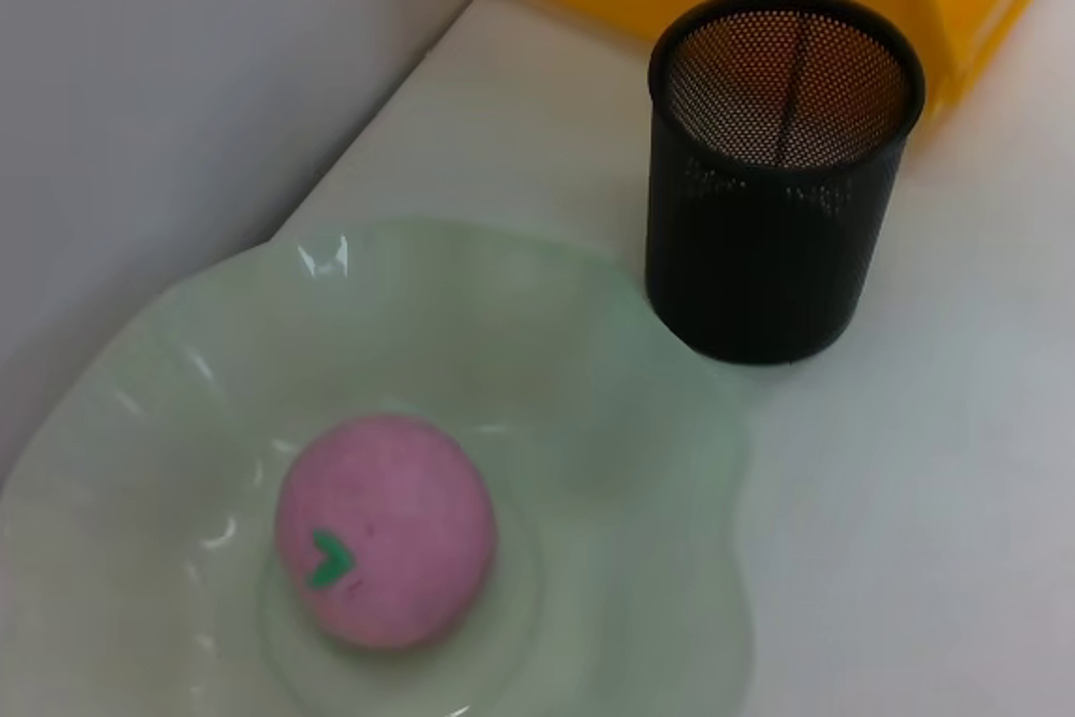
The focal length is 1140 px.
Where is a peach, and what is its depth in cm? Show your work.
Position in the image: (385, 532)
Opposite edges: (321, 437), (451, 624)
Size in pixels = sqrt((451 - 321)^2 + (624 - 437)^2) = 228 px
True size: about 6.7 cm
Depth = focal length * true size / size in pixels = 1140 * 6.7 / 228 = 33.5 cm
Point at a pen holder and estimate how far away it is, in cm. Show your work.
Position in the image: (781, 173)
Opposite edges: (650, 176), (894, 178)
Size in pixels = sqrt((894 - 650)^2 + (178 - 176)^2) = 244 px
True size: about 7.5 cm
Depth = focal length * true size / size in pixels = 1140 * 7.5 / 244 = 35.0 cm
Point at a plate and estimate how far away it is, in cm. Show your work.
Position in the image: (119, 436)
Opposite edges: (17, 467), (747, 467)
Size in pixels = 747 - 17 = 730 px
True size: about 21.3 cm
Depth = focal length * true size / size in pixels = 1140 * 21.3 / 730 = 33.3 cm
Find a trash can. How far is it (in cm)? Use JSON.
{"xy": [766, 248], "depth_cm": 36.0}
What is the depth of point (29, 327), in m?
0.37
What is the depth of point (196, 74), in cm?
39.2
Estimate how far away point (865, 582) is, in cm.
36.2
